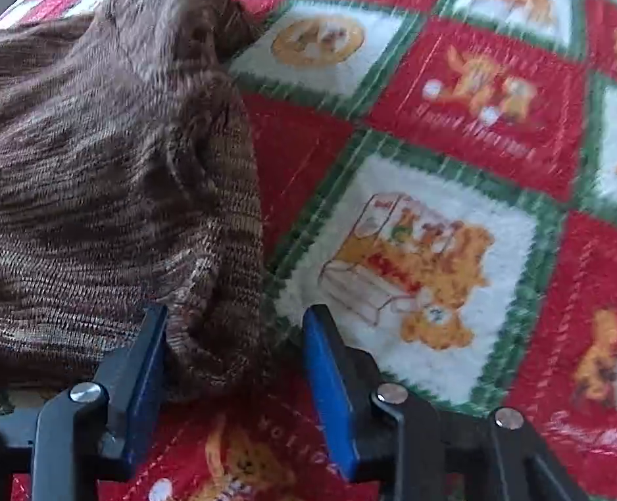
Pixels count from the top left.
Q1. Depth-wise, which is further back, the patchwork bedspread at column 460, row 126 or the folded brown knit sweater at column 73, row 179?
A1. patchwork bedspread

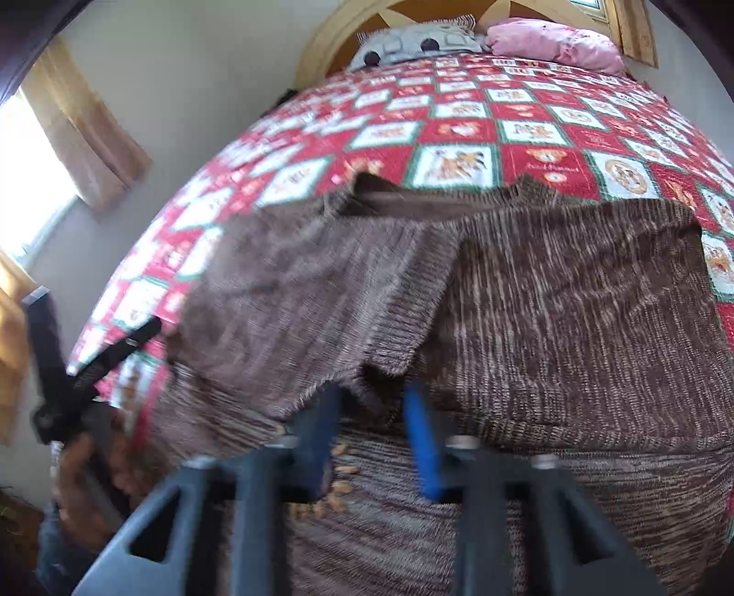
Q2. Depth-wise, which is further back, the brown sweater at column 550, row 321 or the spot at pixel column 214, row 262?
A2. spot at pixel column 214, row 262

